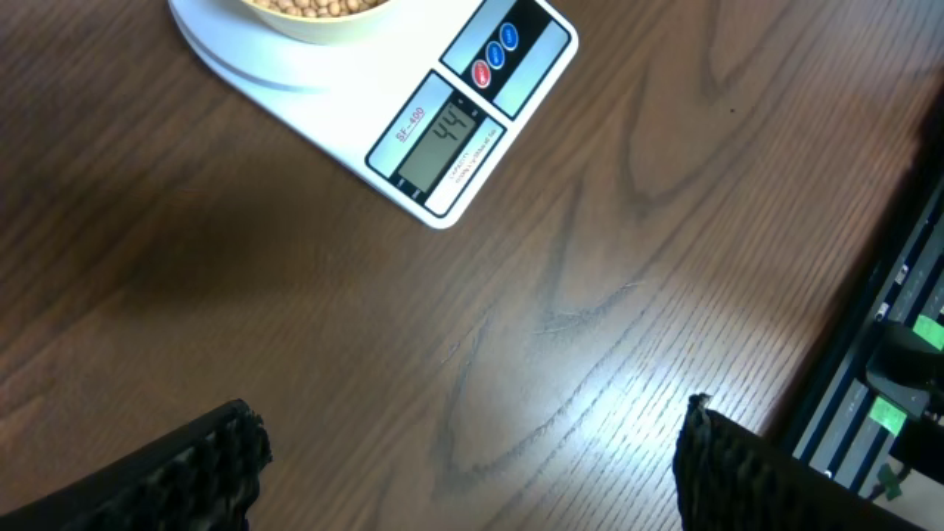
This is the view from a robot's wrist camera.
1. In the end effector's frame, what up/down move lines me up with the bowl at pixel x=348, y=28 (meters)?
up 0.074 meters
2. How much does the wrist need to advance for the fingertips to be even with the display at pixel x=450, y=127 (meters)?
~0.213 meters
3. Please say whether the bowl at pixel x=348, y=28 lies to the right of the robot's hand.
no
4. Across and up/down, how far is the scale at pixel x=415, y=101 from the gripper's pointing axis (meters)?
left 0.034 meters; up 0.037 meters
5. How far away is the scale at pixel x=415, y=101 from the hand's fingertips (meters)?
~0.220 meters
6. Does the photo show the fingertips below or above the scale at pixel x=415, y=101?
below
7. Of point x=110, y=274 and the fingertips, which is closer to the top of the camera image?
point x=110, y=274
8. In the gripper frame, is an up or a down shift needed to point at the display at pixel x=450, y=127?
up
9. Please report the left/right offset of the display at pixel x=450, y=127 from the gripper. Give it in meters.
left 0.014 meters
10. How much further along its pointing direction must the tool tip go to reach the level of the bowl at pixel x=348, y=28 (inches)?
~7.0 inches
